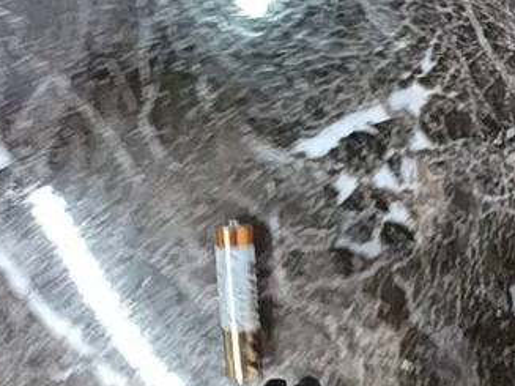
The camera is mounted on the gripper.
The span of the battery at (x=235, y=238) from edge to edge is 0.011 metres.
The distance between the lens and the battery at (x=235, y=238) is 0.144 metres.
